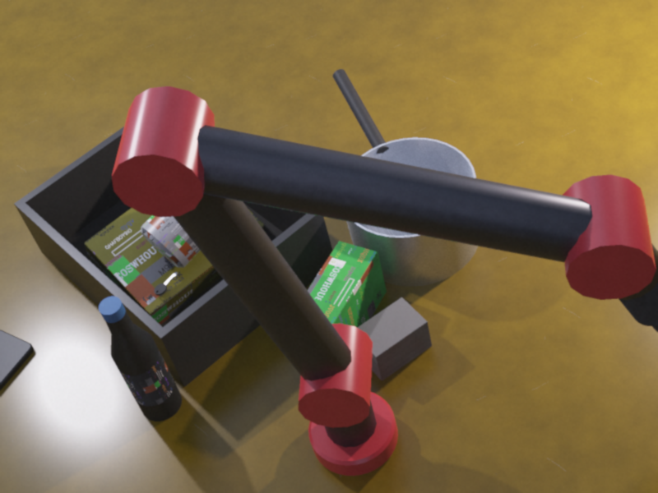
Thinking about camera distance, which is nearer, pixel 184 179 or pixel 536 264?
pixel 184 179

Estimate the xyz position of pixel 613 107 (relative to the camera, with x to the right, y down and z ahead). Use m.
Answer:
(0.464, -0.227, 1.845)

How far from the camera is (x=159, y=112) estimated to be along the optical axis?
3.607ft

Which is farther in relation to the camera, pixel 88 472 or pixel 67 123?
pixel 67 123

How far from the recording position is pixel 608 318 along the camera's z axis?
1.577 m

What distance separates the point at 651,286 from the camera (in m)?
1.189

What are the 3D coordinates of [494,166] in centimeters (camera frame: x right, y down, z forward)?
(26.5, -12.8, 180.6)

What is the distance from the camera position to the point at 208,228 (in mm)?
1161

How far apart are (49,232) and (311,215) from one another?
1.329 feet

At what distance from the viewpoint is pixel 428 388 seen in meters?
1.555

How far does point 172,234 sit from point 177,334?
148mm

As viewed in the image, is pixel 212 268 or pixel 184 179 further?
pixel 212 268

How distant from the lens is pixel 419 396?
1.548 metres

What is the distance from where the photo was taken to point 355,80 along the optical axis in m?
2.003

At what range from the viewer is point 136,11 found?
2257 millimetres

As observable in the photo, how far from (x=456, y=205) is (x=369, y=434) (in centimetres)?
45.8

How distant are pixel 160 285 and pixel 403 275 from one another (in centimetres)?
35.7
